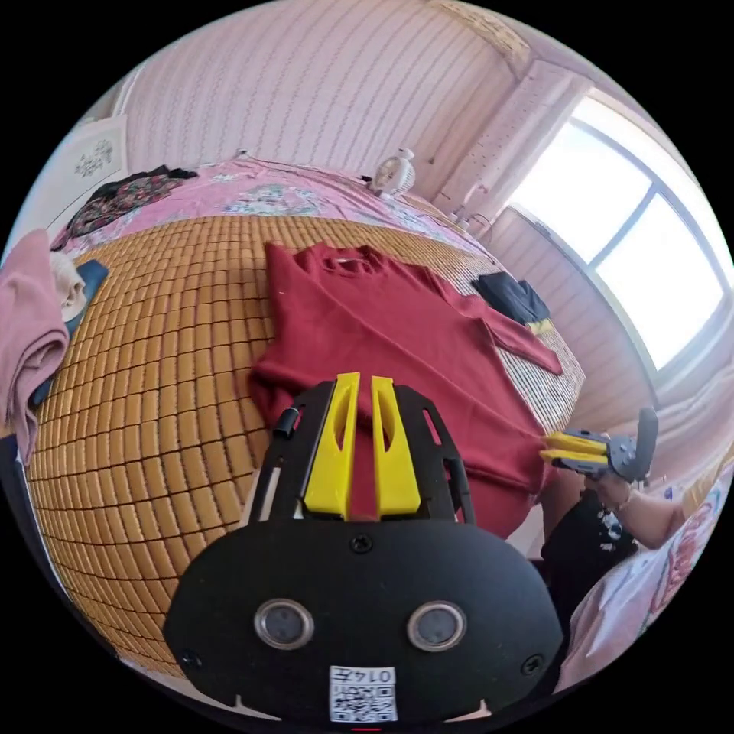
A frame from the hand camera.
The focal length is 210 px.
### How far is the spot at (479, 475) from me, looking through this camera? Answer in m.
It's about 0.279 m away.

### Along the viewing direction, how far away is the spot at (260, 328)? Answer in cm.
28.9 cm.

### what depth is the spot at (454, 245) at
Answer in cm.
94.4 cm.

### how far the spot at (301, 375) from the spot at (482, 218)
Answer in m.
Best guess: 2.161 m.

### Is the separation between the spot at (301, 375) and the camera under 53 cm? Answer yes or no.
yes

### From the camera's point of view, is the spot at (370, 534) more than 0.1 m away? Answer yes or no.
no

